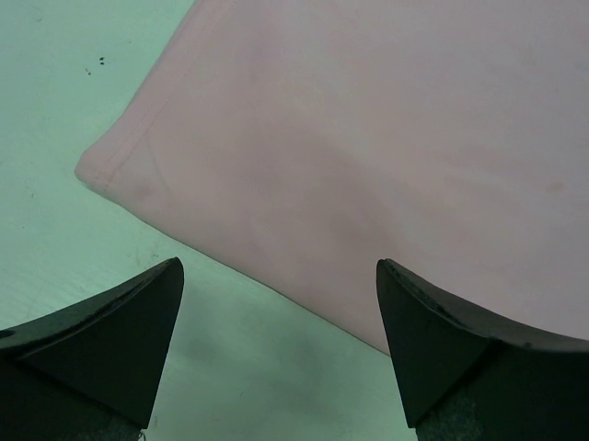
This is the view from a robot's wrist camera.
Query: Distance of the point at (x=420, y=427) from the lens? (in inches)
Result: 4.0 in.
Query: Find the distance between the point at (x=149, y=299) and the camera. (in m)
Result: 0.114 m.
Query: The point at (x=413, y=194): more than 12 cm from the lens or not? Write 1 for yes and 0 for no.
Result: 1
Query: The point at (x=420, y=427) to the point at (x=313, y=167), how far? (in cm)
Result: 16.6 cm.
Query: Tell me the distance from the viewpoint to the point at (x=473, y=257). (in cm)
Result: 25.0 cm.
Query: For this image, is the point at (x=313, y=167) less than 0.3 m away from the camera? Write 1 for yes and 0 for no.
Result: 1
